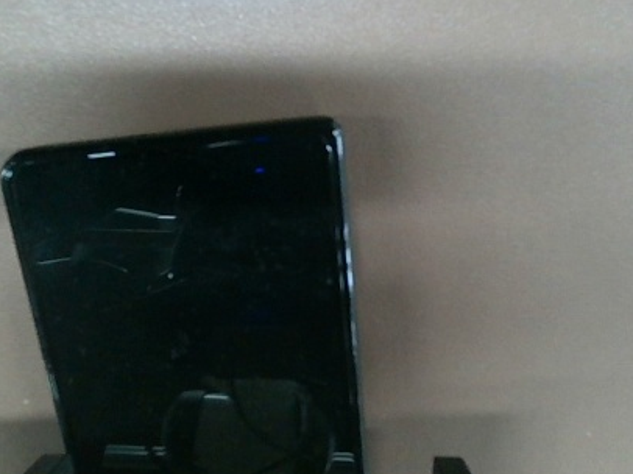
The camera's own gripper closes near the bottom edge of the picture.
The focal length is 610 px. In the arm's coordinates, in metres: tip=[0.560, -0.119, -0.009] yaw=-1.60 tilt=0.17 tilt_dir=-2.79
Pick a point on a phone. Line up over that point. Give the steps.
Phone: at (187, 256)
Spot straight below the gripper: (260, 469)
Offset right in the image ≈ -0.014 m
Offset up in the image ≈ 0.066 m
Image right, in the arm's axes = (cos(yaw), sin(yaw)) = (cos(-1.60), sin(-1.60)) = (-0.029, -1.000)
Image up, in the arm's axes = (-sin(yaw), cos(yaw)) = (1.000, -0.029)
Move = offset right * image right + offset up * image up = -0.014 * (-0.029, -1.000) + 0.066 * (1.000, -0.029) = (0.066, 0.012) m
Target = tip + move = (0.560, -0.119) + (0.066, 0.012) = (0.626, -0.107) m
Length of the move = sqrt(0.066^2 + 0.012^2) = 0.067 m
Lined up before moving (within 0.02 m)? 0.067 >= 0.02, so no
